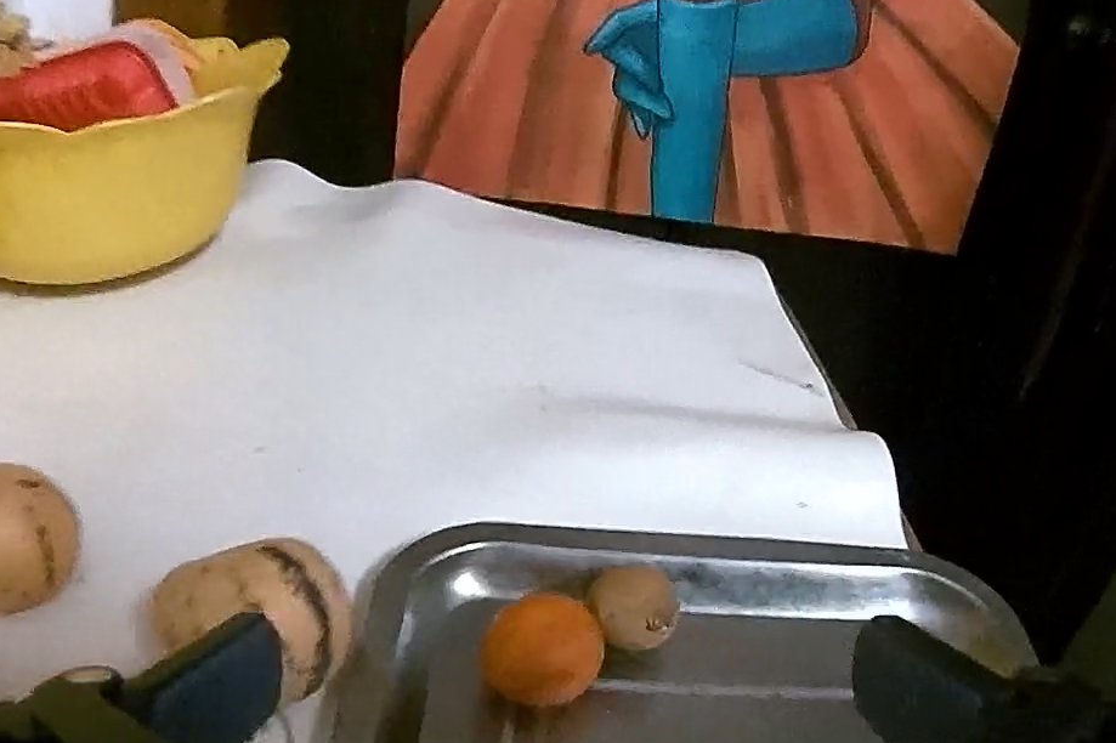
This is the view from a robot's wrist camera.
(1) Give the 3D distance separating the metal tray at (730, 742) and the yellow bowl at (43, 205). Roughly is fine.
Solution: Approx. 35 centimetres
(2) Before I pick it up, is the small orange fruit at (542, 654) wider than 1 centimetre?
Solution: Yes
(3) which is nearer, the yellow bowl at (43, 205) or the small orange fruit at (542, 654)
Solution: The small orange fruit
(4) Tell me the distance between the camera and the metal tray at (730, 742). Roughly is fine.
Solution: Approx. 24 centimetres
